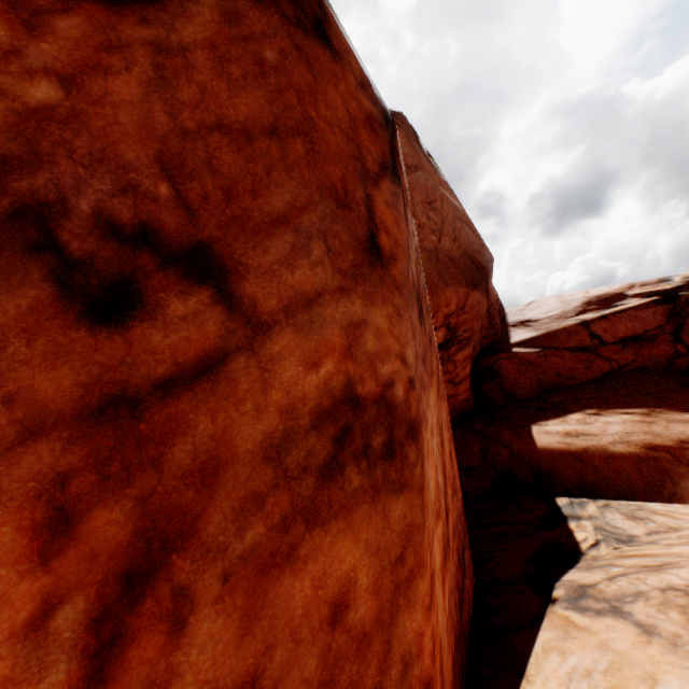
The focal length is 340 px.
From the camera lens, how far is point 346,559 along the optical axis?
1.54m

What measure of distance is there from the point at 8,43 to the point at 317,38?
4.82ft

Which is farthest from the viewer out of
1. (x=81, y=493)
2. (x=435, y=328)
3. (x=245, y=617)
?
(x=435, y=328)

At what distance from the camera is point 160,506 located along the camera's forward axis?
4.02 ft

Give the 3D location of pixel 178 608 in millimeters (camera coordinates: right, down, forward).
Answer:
(-585, 929, 1211)

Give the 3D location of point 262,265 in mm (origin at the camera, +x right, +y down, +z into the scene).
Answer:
(-366, -351, 1530)

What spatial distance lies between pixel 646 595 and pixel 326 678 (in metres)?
4.25

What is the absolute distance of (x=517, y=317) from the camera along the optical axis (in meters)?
15.2

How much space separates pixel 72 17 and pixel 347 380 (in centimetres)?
181

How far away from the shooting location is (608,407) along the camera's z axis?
10.1 meters

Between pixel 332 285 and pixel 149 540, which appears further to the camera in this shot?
pixel 332 285

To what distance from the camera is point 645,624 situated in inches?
133

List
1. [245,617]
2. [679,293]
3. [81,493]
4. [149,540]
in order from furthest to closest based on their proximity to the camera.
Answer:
1. [679,293]
2. [245,617]
3. [149,540]
4. [81,493]

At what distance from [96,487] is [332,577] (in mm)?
1006

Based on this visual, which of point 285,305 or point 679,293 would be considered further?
point 679,293

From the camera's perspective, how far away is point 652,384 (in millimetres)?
10539

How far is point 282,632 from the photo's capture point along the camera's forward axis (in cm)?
137

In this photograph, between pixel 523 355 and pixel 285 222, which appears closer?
pixel 285 222

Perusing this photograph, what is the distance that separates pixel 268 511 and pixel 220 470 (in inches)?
10.5

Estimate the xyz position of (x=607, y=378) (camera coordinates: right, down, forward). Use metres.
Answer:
(8.64, 1.11, 11.30)

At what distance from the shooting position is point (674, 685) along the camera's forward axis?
2742mm

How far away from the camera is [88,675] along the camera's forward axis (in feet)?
3.52

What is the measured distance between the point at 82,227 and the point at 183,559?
124cm
